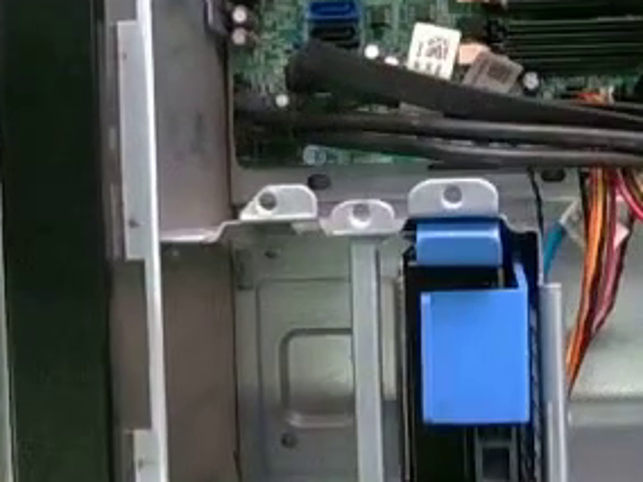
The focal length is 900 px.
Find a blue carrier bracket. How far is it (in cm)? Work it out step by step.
Location: (474, 286)
Edges: (470, 220), (470, 424)
Apparent size = 424 − 220 = 204 px
Real size ≈ 4.0 cm
Depth = focal length × real size / apparent size = 900 × 4.0 / 204 = 17.6 cm
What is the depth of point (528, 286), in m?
0.186
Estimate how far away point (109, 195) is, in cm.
16.3
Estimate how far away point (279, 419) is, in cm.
33.0
